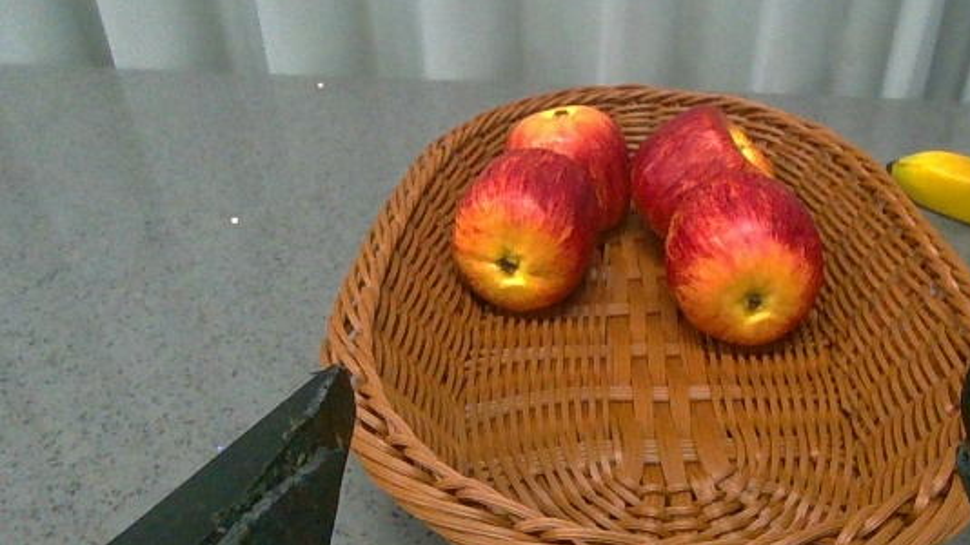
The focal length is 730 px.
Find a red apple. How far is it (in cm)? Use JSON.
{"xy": [583, 133], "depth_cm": 36.2}
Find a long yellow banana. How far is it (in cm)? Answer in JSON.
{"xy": [954, 186], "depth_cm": 44.6}
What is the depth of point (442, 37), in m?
0.644
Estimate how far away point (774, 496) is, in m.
0.244
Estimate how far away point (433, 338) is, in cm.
29.1
